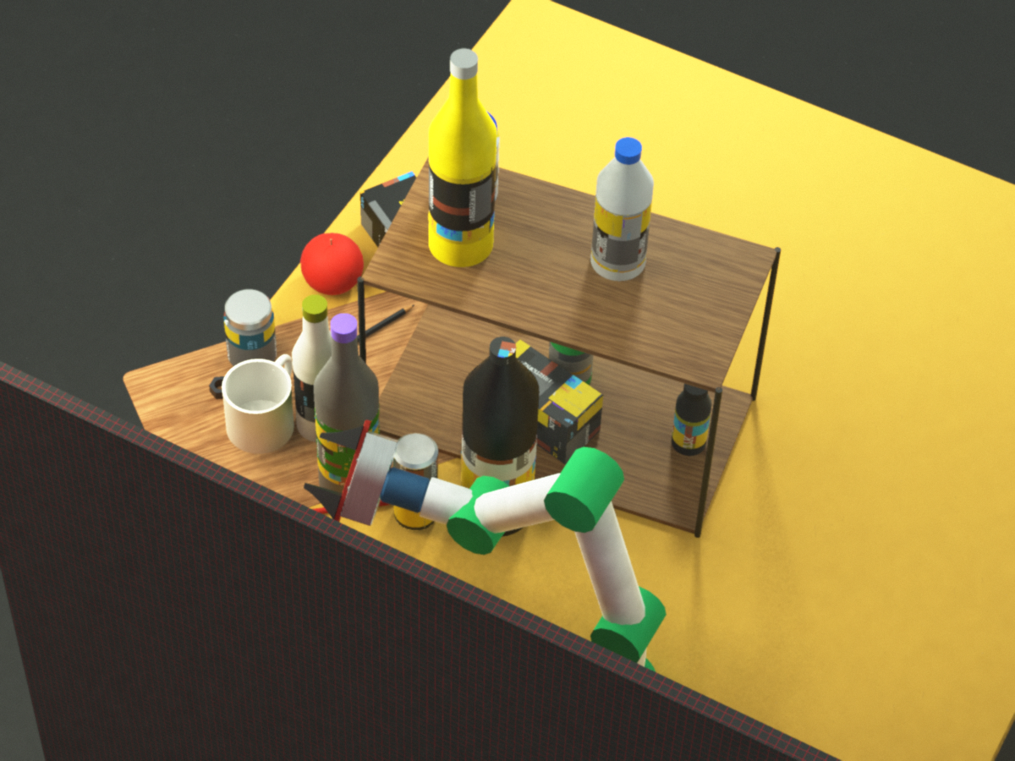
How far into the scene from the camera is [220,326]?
13.667ft

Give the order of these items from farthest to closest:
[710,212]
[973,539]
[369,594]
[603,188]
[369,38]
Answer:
[369,38]
[710,212]
[973,539]
[603,188]
[369,594]

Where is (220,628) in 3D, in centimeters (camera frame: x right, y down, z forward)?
(-31.1, 26.9, 274.7)

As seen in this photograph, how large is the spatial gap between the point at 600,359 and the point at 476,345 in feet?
0.521

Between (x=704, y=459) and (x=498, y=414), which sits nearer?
(x=498, y=414)

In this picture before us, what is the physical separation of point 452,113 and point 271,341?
52.1 cm

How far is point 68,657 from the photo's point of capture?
2.999 m

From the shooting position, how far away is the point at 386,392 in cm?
319.2

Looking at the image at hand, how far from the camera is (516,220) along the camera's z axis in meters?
3.005

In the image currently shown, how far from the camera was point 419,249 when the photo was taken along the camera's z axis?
2.972 meters

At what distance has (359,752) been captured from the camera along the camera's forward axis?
278.9 cm

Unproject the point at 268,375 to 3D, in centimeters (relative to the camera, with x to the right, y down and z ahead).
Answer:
(-29.6, -0.6, 314.3)

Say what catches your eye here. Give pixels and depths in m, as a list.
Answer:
- jar (249, 327): 3.144 m

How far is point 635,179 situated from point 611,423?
436 mm

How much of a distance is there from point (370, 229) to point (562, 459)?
17.59 inches

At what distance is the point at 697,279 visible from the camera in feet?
9.695

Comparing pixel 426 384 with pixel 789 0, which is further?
pixel 789 0

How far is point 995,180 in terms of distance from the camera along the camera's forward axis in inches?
136.12
